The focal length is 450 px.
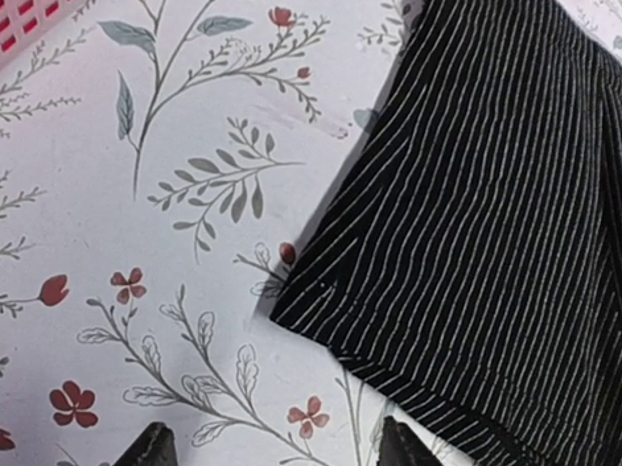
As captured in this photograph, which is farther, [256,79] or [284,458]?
[256,79]

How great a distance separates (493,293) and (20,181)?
0.19 m

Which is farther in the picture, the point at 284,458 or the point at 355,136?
the point at 355,136

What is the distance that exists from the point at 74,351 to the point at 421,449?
0.11m

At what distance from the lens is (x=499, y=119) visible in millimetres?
194

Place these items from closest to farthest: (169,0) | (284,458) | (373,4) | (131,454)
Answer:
1. (131,454)
2. (284,458)
3. (169,0)
4. (373,4)

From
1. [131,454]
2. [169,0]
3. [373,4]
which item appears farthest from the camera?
[373,4]

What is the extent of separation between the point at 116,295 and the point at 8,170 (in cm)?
6.2

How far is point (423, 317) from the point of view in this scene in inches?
6.40

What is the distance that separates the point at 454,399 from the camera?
157 millimetres

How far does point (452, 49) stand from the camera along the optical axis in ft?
0.64

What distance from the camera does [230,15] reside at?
174 mm

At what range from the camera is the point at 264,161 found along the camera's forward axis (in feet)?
0.53

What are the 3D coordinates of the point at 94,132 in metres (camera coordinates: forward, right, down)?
(0.148, -0.079, -0.036)

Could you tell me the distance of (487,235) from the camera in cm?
17.8

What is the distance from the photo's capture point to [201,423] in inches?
5.36

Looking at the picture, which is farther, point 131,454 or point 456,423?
point 456,423

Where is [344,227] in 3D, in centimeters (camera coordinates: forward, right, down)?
(15.8, 1.2, -0.2)

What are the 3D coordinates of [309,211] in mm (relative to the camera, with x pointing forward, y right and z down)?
(163, 0, -8)

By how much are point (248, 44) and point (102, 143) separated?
72 millimetres

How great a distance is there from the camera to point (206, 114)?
161 millimetres

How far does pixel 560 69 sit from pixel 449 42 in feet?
0.25

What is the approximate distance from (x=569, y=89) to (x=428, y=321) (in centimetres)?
15.8
